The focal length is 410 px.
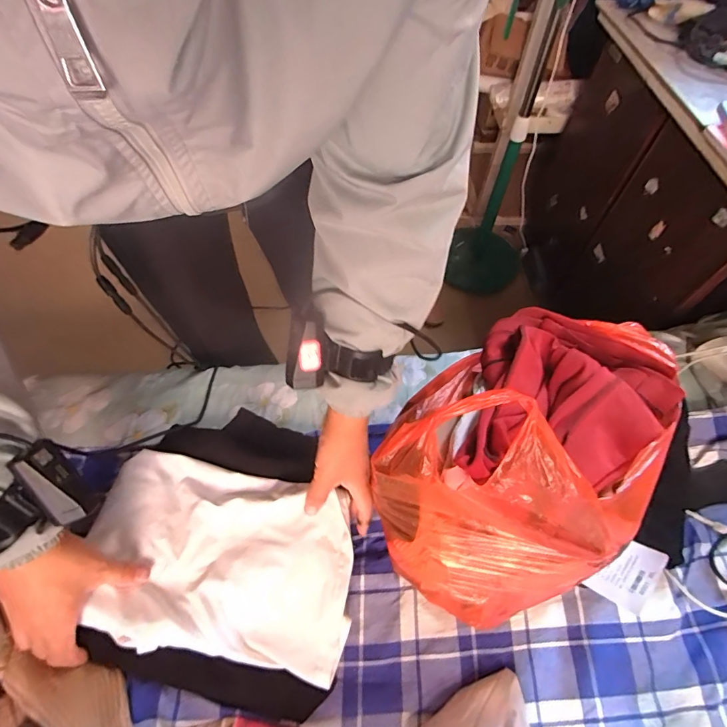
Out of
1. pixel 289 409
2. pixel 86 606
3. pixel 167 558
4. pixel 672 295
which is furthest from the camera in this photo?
pixel 672 295

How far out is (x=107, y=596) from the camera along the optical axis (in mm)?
417

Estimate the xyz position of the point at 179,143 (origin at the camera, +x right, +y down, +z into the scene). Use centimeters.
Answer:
(-8.7, -10.4, 19.4)

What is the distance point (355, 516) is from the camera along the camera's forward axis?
494 mm

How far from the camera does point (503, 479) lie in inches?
13.60

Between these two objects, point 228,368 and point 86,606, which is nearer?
point 86,606

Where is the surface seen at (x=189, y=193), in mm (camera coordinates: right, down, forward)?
(-100, -98, 235)

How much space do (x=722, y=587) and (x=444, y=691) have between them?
348mm

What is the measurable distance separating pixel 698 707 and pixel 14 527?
683 mm

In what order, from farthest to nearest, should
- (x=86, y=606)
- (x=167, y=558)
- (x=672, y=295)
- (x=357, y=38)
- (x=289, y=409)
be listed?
1. (x=672, y=295)
2. (x=289, y=409)
3. (x=167, y=558)
4. (x=86, y=606)
5. (x=357, y=38)

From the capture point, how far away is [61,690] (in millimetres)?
397

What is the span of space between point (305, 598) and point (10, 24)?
48.8 centimetres

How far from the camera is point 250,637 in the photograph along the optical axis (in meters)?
0.43

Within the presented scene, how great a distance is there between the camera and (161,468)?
505mm

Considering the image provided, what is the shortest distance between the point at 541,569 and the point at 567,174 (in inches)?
43.71

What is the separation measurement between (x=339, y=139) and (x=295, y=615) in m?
0.46

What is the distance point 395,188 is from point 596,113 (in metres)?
1.08

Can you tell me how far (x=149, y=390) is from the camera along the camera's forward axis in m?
0.62

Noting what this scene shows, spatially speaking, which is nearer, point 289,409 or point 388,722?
point 388,722

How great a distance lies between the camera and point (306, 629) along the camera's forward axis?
1.432 feet

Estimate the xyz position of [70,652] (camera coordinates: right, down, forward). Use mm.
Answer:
(-281, 277, 394)

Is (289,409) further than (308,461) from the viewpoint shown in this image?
Yes

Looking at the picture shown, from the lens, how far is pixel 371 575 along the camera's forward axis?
19.57 inches
